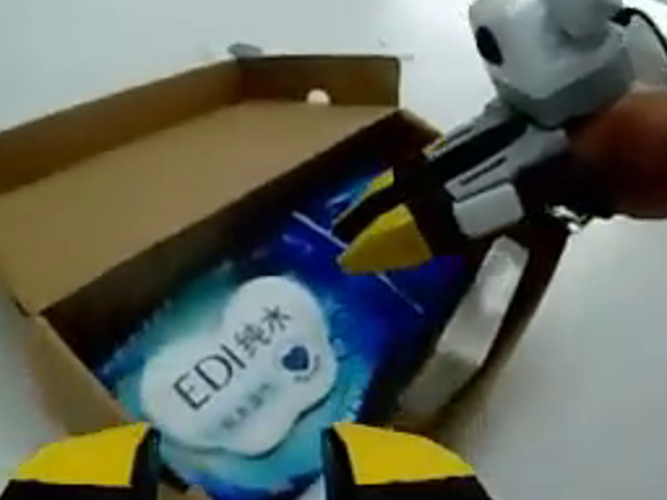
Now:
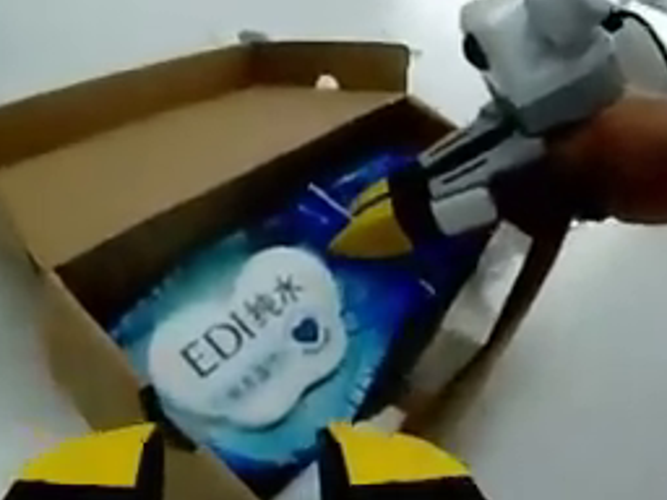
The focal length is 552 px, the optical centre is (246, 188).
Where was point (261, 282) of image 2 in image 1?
[249, 312]
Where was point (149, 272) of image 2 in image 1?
[137, 307]
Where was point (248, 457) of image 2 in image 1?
[243, 486]
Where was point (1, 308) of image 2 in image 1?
out of view
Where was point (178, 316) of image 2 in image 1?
[168, 349]
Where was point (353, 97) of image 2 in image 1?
[344, 112]
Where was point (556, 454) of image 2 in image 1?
[556, 468]
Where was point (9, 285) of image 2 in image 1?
[2, 318]
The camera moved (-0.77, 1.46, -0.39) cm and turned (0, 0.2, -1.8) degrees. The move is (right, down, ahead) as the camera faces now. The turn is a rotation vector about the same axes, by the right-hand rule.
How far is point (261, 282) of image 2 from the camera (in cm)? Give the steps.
In image 1: (249, 312)
Lens distortion: small
Without the rotation = (249, 312) rotated by (0, -0.2, 1.8) degrees = (243, 312)
Parallax in y = 312 - 282 = 30 px
Pixels from centre = 312 - 188 = 124 px
Depth = (focal length × move down - pixels from centre × move ahead) / parallax = (552 × 1.46 - 124 × (-0.39)) / 30 = (805.92 - (-48.36)) / 30 = 854.28 / 30 = 28.5 cm
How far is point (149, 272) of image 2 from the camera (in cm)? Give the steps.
In image 1: (137, 307)
Lens distortion: small
Without the rotation = (137, 307) rotated by (0, -0.2, 1.8) degrees = (131, 304)
Parallax in y = 304 - 272 = 32 px
Pixels from centre = 304 - 188 = 116 px
Depth = (focal length × move down - pixels from centre × move ahead) / parallax = (552 × 1.46 - 116 × (-0.39)) / 32 = (805.92 - (-45.24)) / 32 = 851.16 / 32 = 26.6 cm
